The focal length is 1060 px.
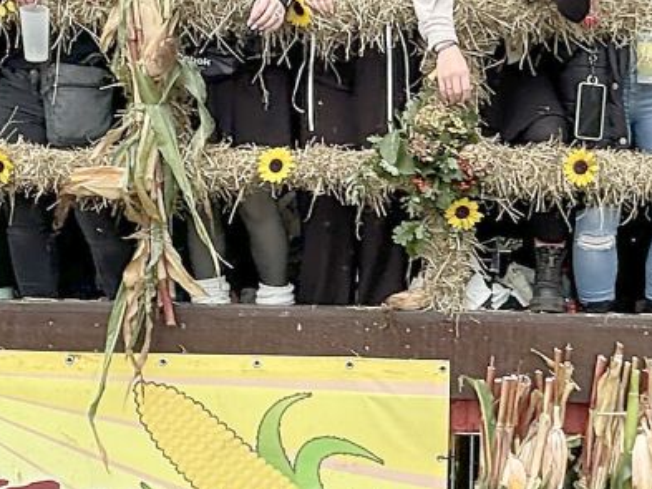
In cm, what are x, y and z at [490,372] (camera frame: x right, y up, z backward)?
(42, -33, -295)

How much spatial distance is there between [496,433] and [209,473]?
75 centimetres

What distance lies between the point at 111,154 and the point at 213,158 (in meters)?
0.30

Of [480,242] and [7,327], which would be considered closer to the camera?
[7,327]

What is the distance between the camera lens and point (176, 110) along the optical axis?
9.20 ft

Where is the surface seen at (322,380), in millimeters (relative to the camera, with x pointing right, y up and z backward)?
(-15, -359, -2883)

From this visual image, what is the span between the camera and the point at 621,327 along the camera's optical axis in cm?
301

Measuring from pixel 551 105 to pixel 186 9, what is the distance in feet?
3.63

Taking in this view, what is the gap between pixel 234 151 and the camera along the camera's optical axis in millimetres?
2895

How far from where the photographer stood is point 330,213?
10.3 ft

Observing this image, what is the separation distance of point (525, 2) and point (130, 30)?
3.63 feet

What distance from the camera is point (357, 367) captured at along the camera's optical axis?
9.52 ft

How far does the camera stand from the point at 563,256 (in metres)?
3.30

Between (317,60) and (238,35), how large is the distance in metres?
0.27

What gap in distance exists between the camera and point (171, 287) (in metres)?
2.79

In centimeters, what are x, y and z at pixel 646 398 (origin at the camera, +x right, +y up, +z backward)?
(82, -39, -296)

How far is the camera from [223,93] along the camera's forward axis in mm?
3100

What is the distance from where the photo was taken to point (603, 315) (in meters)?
3.06

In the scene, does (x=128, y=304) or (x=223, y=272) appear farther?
(x=223, y=272)

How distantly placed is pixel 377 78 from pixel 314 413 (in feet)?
3.19
